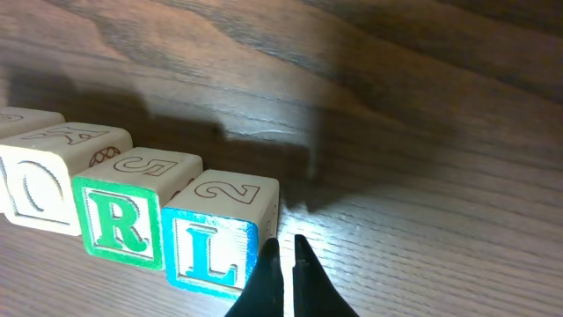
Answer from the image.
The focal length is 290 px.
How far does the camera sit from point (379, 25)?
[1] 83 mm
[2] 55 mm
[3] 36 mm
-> 1
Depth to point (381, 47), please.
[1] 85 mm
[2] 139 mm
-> 1
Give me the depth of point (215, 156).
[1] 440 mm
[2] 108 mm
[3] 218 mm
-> 2
